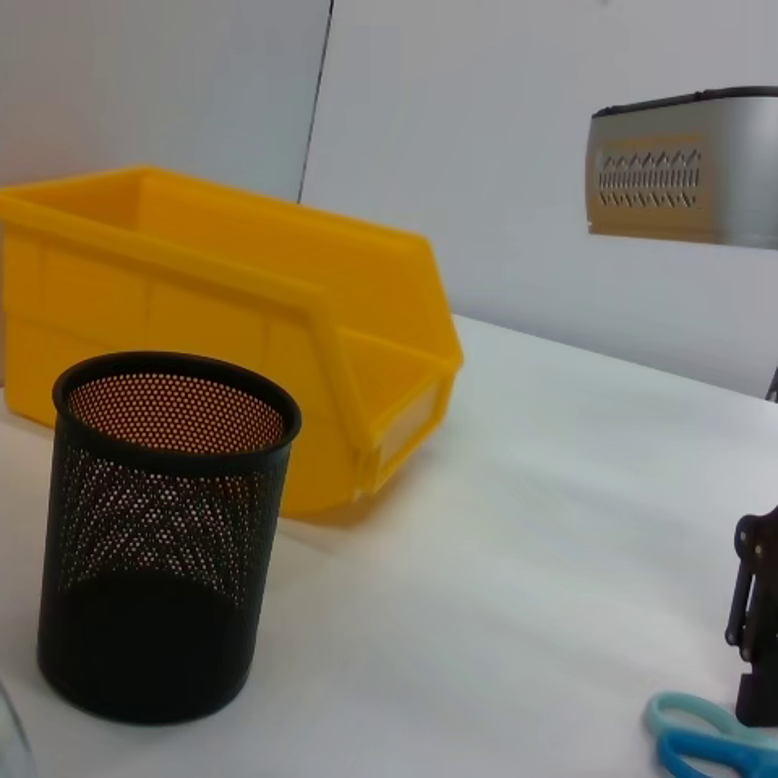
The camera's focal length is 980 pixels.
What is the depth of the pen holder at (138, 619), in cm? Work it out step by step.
Physical span ~ 12.7 cm
Edge pixels: (157, 721), (179, 356)
Span in the image = sqrt((179 - 157)**2 + (721 - 356)**2) = 366 px
Distance from the camera = focal length * physical span / span in the image = 980 * 12.7 / 366 = 34.0 cm
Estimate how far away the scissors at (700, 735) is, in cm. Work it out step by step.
Physical span ~ 4.5 cm
Edge pixels: (652, 735), (769, 735)
Span in the image = 769 - 652 = 117 px
Distance from the camera = focal length * physical span / span in the image = 980 * 4.5 / 117 = 37.7 cm
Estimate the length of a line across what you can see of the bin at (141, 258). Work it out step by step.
Physical span ~ 23.7 cm
Edge pixels: (4, 285), (448, 400)
Span in the image = sqrt((448 - 4)**2 + (400 - 285)**2) = 459 px
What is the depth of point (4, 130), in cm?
49.9
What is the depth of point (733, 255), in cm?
73.8
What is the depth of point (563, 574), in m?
0.458
